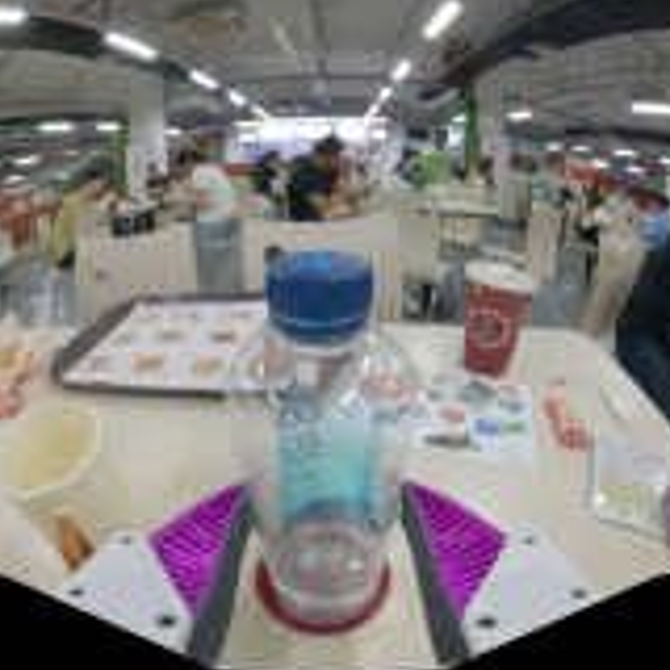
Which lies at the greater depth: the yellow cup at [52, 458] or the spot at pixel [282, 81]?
spot at pixel [282, 81]
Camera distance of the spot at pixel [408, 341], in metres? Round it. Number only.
0.51
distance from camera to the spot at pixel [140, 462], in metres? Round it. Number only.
0.29
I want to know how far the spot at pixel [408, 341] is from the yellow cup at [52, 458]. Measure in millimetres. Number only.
450
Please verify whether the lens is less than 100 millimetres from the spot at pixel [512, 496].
no
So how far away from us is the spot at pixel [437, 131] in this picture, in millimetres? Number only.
6704
